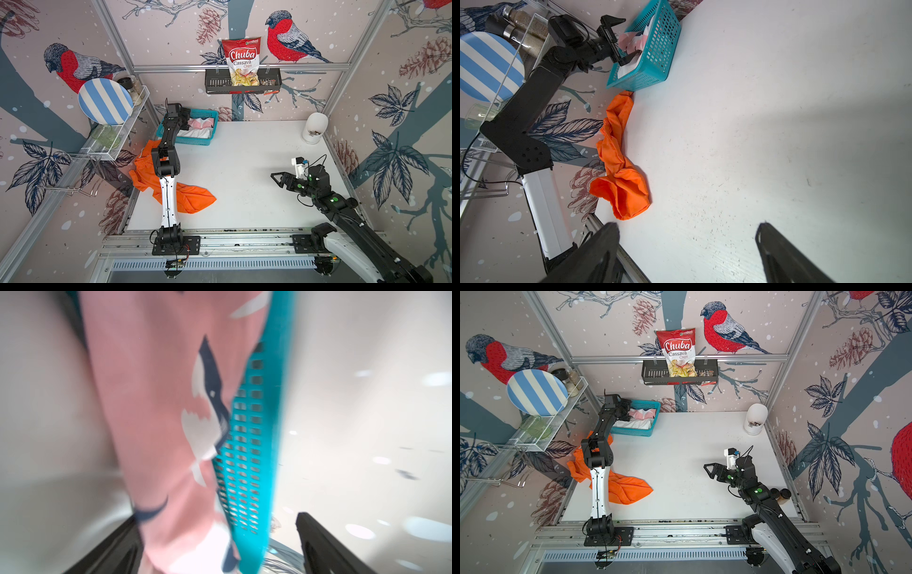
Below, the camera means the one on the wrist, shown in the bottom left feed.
how much distance between gripper fingers and the teal basket seen at [263, 437]
The gap is 0.069 metres.
